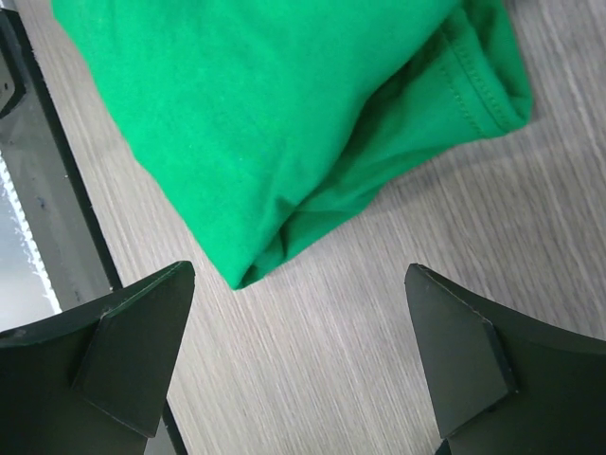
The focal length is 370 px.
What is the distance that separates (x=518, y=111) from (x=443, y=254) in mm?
67

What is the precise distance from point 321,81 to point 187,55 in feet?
0.301

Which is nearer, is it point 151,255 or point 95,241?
point 151,255

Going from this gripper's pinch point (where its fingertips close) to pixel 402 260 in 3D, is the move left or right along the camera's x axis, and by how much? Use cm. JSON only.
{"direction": "right", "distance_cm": 5.0}

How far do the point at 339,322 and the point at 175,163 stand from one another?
0.126m

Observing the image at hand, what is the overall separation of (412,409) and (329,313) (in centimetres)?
6.6

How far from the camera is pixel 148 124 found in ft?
0.693

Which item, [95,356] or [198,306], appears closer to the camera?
[95,356]

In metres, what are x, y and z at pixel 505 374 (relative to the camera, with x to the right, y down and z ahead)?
(0.042, 0.031, 0.077)

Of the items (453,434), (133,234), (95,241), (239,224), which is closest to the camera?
(453,434)

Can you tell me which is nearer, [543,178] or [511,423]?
[511,423]

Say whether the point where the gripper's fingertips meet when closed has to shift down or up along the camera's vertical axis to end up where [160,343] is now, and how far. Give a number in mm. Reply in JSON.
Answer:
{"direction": "down", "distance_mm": 19}

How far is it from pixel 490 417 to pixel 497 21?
130 millimetres

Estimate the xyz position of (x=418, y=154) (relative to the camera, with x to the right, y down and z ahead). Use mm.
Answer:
(44, -28, 144)

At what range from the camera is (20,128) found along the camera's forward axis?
348mm

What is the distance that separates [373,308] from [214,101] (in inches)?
5.17

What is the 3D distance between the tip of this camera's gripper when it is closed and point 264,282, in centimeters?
8.6

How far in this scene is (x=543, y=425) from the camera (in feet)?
0.218

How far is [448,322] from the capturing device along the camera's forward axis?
0.352 feet

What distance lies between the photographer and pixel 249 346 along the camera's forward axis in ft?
0.824

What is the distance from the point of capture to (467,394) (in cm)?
9.5

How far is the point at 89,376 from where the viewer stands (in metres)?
0.079

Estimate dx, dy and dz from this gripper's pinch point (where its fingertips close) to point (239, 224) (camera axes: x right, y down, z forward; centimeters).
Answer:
(-3.0, -1.9, 3.7)

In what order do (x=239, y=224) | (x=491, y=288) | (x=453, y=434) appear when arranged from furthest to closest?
1. (x=239, y=224)
2. (x=491, y=288)
3. (x=453, y=434)

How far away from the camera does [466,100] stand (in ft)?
0.403

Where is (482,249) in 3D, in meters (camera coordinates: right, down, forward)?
(0.077, 0.010, 0.159)

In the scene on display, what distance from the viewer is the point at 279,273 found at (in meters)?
0.222
